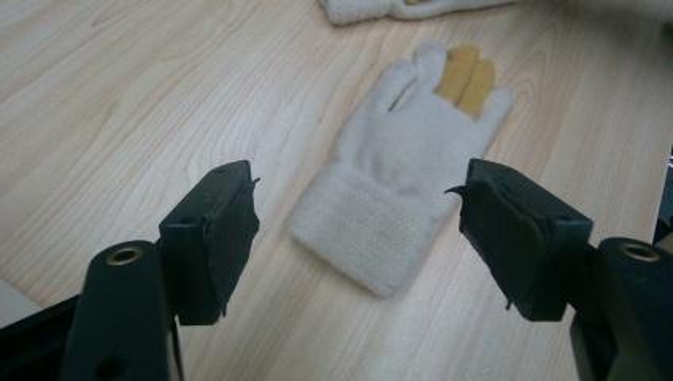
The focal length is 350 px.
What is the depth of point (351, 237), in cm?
19.3
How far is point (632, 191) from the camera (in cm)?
24.4
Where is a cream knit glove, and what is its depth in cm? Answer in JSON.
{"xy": [375, 205], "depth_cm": 19.8}
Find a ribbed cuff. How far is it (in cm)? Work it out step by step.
Position in the image: (362, 226)
Opposite edges: (307, 191), (418, 262)
Size in the image = sqrt((418 - 307)^2 + (262 - 191)^2) = 132 px
Actual size ≈ 7.6 cm
Distance from the camera = focal length * actual size / size in the image = 350 * 7.6 / 132 = 20.2 cm
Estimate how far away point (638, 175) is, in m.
0.250
